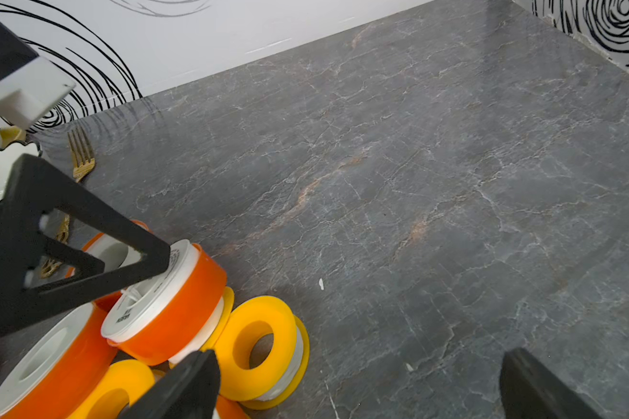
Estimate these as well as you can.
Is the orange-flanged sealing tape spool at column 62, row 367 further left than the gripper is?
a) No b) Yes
b)
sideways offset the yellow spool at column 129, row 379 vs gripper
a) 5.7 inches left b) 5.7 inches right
a)
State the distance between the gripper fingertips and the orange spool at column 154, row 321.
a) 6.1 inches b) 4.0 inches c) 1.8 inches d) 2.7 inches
a)
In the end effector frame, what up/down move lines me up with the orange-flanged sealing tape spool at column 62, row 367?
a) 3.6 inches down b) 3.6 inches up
a)
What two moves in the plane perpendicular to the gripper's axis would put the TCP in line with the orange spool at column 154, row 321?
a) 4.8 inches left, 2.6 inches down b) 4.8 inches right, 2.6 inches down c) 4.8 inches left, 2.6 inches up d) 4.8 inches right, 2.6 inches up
a)
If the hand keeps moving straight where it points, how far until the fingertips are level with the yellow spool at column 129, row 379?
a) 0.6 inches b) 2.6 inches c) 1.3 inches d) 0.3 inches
b)
